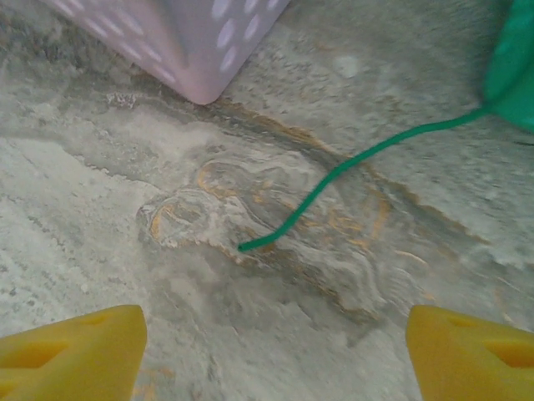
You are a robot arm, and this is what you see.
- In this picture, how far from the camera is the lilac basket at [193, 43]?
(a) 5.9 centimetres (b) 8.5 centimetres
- (b) 8.5 centimetres
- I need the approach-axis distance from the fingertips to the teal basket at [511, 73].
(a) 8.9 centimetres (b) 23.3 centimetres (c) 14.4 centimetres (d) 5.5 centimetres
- (d) 5.5 centimetres
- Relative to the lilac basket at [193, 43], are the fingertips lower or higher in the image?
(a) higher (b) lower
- (b) lower
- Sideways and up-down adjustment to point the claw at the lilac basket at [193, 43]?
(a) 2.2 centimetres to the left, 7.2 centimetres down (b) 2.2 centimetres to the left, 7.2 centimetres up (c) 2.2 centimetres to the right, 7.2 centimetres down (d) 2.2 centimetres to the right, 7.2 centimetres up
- (b) 2.2 centimetres to the left, 7.2 centimetres up
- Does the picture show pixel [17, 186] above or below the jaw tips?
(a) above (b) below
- (a) above
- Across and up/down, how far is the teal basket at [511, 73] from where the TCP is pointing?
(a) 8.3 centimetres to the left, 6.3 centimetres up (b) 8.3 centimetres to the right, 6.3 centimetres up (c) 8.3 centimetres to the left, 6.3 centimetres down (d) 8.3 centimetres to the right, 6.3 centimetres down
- (b) 8.3 centimetres to the right, 6.3 centimetres up
